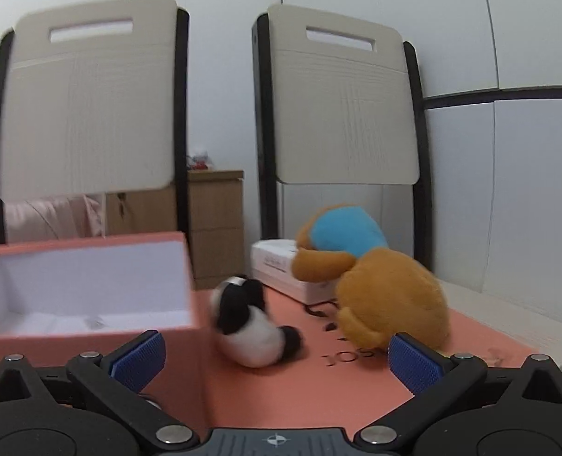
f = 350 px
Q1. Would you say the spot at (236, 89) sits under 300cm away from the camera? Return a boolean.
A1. true

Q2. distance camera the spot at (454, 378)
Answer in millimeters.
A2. Looks like 78mm.

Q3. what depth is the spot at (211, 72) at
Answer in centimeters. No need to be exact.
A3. I'd estimate 133cm.

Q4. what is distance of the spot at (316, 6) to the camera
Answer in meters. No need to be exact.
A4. Maybe 1.07m.

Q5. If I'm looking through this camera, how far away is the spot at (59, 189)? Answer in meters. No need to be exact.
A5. I'd estimate 0.44m.

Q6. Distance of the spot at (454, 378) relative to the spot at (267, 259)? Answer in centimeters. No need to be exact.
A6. approx 40cm

